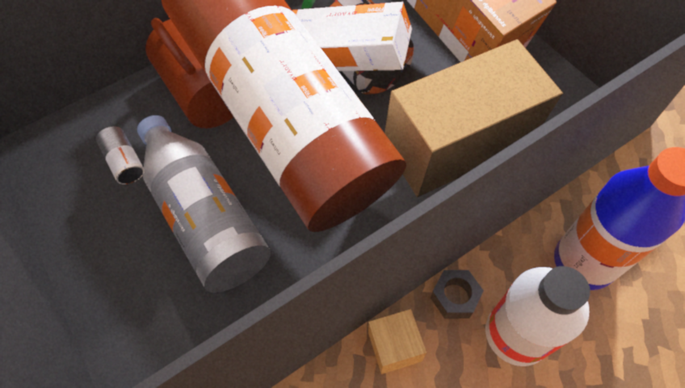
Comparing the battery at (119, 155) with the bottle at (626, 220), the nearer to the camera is the bottle.
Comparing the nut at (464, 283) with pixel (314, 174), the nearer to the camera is pixel (314, 174).
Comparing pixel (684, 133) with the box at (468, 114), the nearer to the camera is the box at (468, 114).
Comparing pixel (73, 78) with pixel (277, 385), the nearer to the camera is pixel (277, 385).
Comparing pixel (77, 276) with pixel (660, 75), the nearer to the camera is pixel (660, 75).
